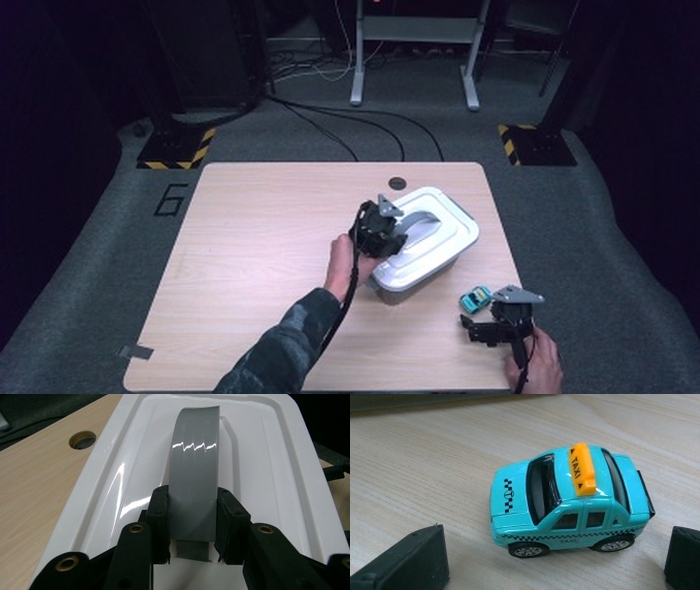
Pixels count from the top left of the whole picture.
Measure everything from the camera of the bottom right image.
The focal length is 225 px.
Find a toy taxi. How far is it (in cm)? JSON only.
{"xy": [570, 499], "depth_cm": 7.7}
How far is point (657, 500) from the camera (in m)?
0.114
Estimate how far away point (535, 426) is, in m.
0.139
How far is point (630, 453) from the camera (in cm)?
12.9
